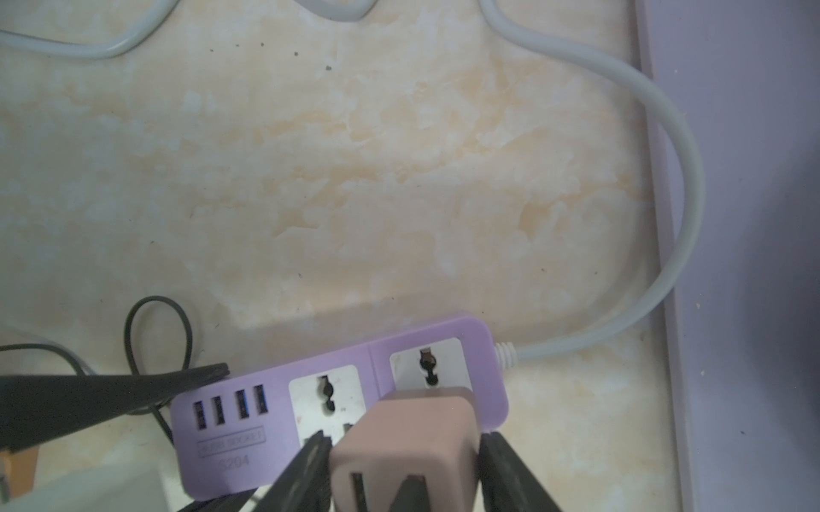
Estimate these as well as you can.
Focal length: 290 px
How far would the fingers have to move in a straight line to touch the end socket at 428,363, in millimetres? Format: JSON
Answer: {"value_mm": 31}
Can you tell me how I should move the hand, sideways, vertically and forward or back, to get to the plug at 413,421, in millimetres? Format: JSON Positive means left and up and forward.
Answer: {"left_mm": -2, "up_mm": 8, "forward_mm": -4}
